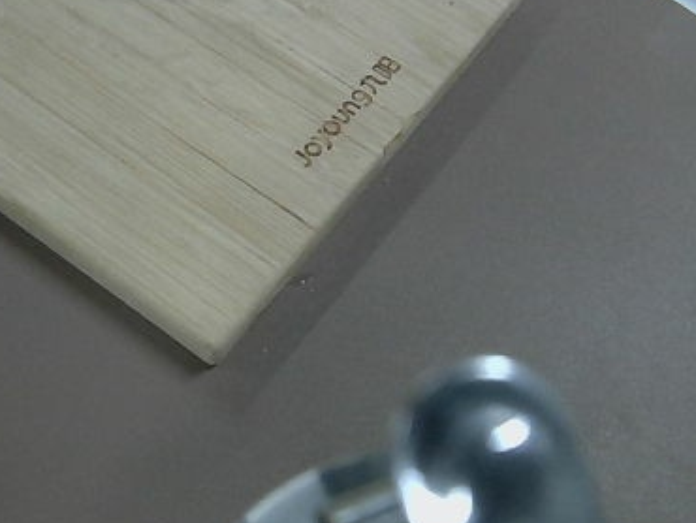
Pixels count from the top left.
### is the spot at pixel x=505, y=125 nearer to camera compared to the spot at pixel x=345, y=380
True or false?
False.

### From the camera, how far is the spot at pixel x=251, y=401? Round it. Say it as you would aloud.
Thirty-two centimetres.

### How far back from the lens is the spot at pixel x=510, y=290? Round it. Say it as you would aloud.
Thirty-five centimetres.

